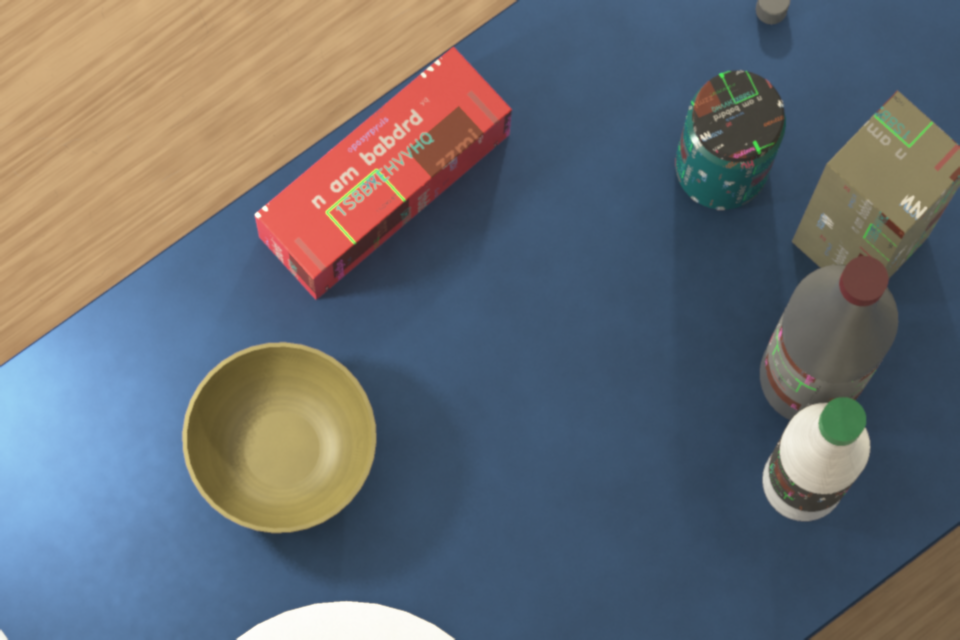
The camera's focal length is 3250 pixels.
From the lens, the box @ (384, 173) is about 2.37 m away.
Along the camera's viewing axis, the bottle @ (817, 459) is 2.22 m out.
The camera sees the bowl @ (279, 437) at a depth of 2.39 m.
